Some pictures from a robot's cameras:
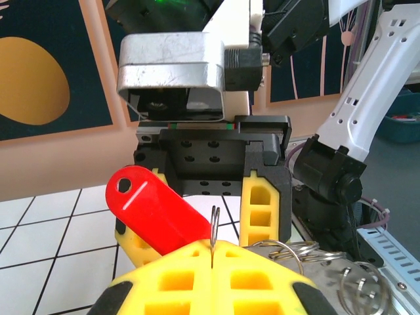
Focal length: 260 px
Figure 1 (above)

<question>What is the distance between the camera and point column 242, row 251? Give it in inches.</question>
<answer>3.2 in.</answer>
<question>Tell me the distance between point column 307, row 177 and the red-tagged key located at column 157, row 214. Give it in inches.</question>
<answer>12.2 in.</answer>
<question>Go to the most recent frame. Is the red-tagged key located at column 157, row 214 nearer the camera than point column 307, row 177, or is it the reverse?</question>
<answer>The red-tagged key located at column 157, row 214.</answer>
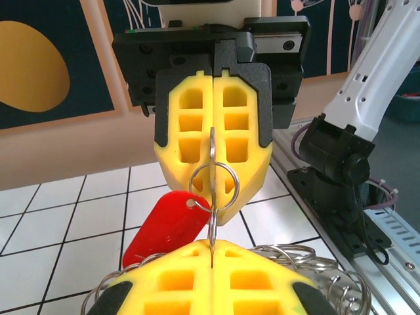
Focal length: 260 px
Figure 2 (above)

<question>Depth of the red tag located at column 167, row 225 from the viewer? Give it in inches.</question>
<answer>3.8 in.</answer>
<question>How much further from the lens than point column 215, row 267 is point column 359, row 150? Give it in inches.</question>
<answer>10.2 in.</answer>
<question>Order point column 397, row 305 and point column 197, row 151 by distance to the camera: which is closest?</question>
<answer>Point column 197, row 151.</answer>
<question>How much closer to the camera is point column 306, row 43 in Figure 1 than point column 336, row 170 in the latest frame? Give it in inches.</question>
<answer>5.2 in.</answer>
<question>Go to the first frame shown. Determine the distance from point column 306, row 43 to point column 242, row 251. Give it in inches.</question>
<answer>7.5 in.</answer>
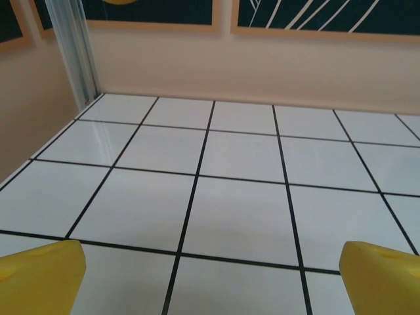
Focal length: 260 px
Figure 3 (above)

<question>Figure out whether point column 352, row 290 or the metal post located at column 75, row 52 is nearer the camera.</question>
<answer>Point column 352, row 290.</answer>
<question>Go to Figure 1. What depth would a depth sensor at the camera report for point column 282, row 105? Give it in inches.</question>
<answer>26.5 in.</answer>
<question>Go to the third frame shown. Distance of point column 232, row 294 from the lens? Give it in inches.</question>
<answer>7.4 in.</answer>
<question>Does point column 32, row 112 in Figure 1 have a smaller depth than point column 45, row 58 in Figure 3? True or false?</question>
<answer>False.</answer>
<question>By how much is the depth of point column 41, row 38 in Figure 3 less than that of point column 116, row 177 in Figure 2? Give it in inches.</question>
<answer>6.9 in.</answer>
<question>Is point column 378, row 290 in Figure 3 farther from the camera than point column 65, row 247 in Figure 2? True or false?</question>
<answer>False.</answer>
